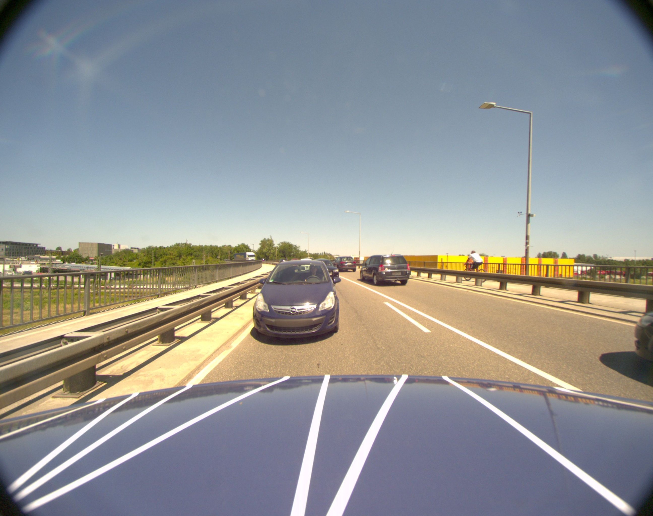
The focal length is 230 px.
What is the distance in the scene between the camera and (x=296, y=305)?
13.4ft

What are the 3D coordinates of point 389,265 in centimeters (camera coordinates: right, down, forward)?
(291, 25, 1084)

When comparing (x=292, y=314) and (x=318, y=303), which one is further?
(x=318, y=303)

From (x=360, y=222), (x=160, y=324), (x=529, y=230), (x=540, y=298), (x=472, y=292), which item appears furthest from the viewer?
(x=360, y=222)

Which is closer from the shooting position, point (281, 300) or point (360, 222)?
point (281, 300)

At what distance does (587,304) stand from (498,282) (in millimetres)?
2398

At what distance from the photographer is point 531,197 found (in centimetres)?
1121

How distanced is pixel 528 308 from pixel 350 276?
43.7 ft

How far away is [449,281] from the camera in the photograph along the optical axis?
13.8 m

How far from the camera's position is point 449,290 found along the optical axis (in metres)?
10.7

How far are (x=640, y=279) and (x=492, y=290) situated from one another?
12.8 feet

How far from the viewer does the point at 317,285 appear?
5936 millimetres

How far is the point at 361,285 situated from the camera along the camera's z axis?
13057 millimetres

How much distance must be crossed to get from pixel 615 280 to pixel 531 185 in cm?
532

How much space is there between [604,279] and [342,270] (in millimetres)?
16831

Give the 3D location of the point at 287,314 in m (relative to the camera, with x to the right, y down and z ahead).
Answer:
(-0.69, 0.92, 3.90)

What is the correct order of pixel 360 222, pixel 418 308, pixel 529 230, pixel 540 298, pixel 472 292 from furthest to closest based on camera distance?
pixel 360 222, pixel 529 230, pixel 472 292, pixel 540 298, pixel 418 308

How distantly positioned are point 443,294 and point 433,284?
3.05 metres

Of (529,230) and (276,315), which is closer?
(276,315)

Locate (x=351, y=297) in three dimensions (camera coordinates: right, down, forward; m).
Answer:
(0.98, 1.53, 9.59)

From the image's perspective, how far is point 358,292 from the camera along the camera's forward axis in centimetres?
1079

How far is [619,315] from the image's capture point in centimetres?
569

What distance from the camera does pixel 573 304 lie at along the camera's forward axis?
272 inches
